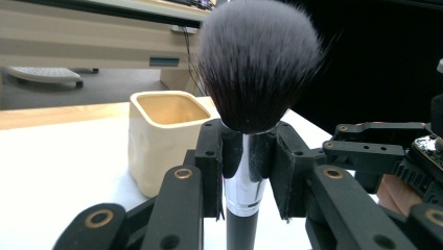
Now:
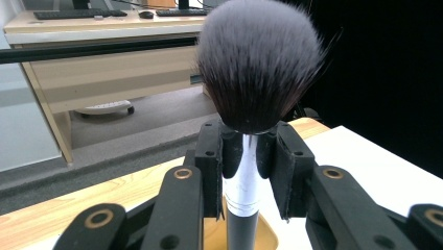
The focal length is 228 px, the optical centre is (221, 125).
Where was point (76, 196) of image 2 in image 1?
[26, 113]
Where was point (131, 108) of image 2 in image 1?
[79, 82]
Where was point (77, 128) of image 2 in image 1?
[11, 93]
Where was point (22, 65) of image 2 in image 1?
out of view
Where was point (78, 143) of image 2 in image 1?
[11, 107]
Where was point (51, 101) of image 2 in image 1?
out of view
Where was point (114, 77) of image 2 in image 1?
[67, 41]
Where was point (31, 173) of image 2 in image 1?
out of view
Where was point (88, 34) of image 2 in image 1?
out of view
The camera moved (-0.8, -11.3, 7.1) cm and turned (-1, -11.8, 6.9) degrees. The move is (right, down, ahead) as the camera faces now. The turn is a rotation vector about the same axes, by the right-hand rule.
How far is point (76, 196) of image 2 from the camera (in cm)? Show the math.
Match in image 1: (26, 113)
Lens distortion: small
Corrected for the turn = (26, 113) rotated by (1, 11.8, -6.9) degrees = (96, 129)
Disparity in y = 129 - 196 = -67 px
Pixels from centre = 129 - 125 = 4 px
Depth = (focal length × move down - pixels from centre × move ahead) / disparity = (228 × (-11.3) - 4 × 7.1) / (-67) = (-2576.4 - 28.4) / (-67) = -2604.8 / (-67) = 38.9 cm
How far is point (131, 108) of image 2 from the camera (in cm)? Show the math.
Match in image 1: (79, 82)
Lens distortion: small
Corrected for the turn = (79, 82) rotated by (1, 11.8, -6.9) degrees = (133, 95)
Disparity in y = 95 - 108 = -13 px
Pixels from centre = 95 - 125 = -30 px
Depth = (focal length × move down - pixels from centre × move ahead) / disparity = (228 × (-11.3) - (-30) × 7.1) / (-13) = (-2576.4 - (-213)) / (-13) = -2363.4 / (-13) = 181.8 cm
